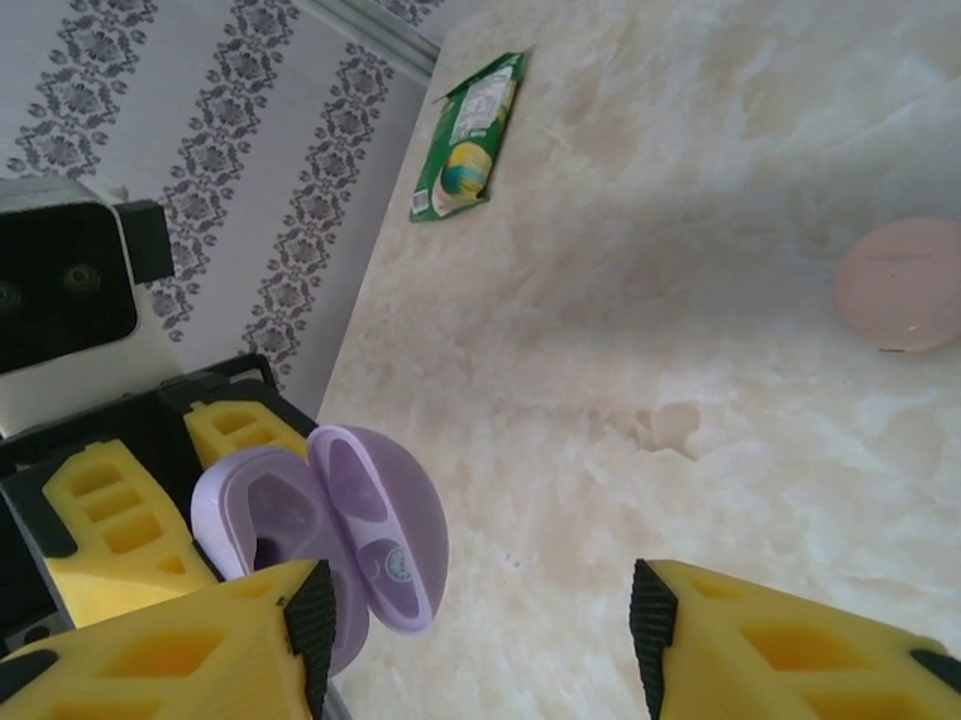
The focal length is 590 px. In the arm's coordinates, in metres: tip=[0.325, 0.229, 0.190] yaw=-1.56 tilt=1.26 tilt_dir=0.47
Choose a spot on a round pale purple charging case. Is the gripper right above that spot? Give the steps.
Round pale purple charging case: at (358, 506)
Spot straight below the gripper: (942, 660)
Gap right in the picture ~ -0.033 m
Gap up in the picture ~ 0.020 m
Picture right, in the arm's axes = (cos(yaw), sin(yaw)) = (cos(-1.56), sin(-1.56)) = (0.011, -1.000)
Picture up, in the arm's axes = (-sin(yaw), cos(yaw)) = (1.000, 0.011)
Move = gap right * picture right + gap up * picture up = -0.033 * (0.011, -1.000) + 0.020 * (1.000, 0.011) = (0.020, 0.033) m
Target = tip + move = (0.325, 0.229) + (0.020, 0.033) = (0.345, 0.262) m
Length of the move = sqrt(0.020**2 + 0.033**2) = 0.039 m
Lined up (within 0.02 m)? 0.039 >= 0.02, so no
